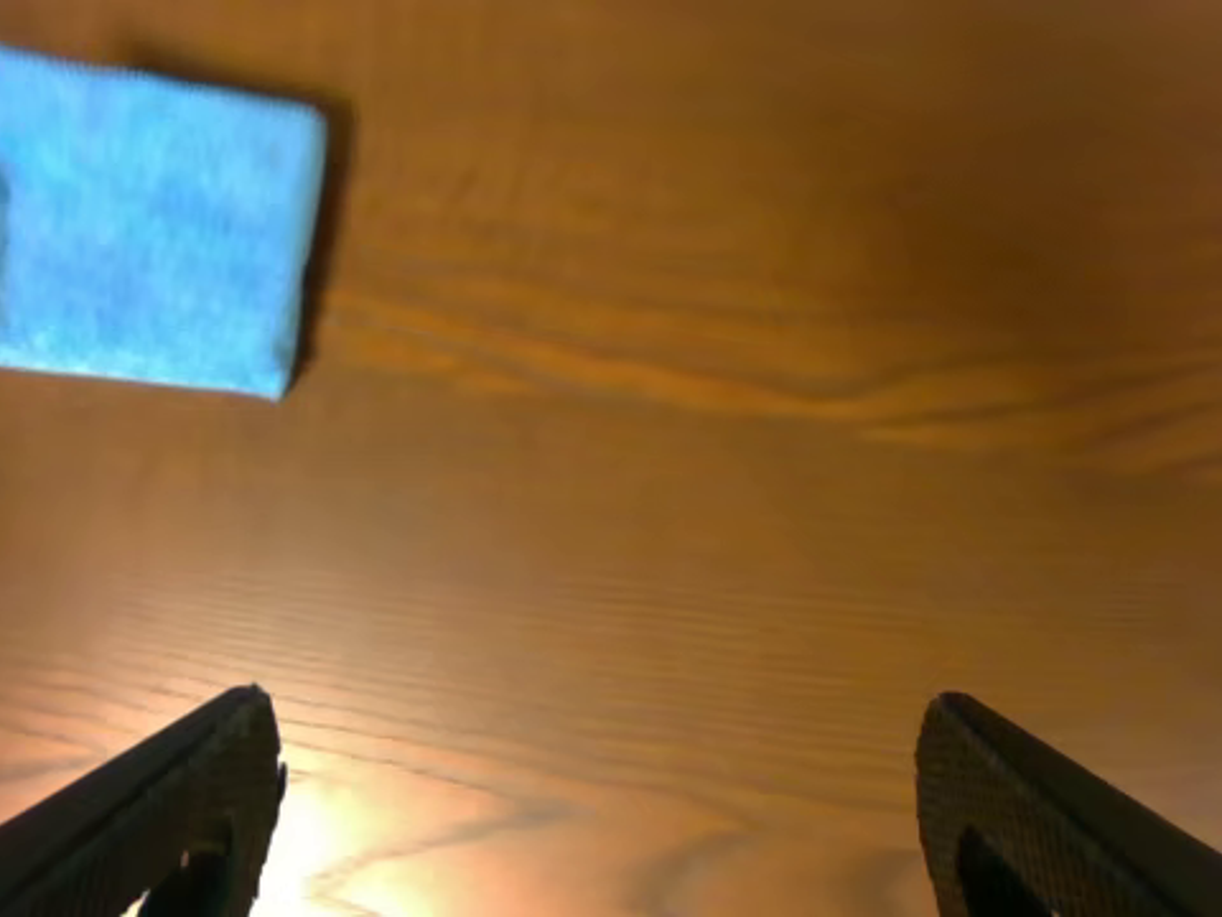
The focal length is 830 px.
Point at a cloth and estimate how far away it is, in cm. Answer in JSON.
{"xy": [118, 182], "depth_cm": 33.9}
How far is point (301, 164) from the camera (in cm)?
34.7
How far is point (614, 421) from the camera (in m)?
0.38
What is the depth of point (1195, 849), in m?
0.06
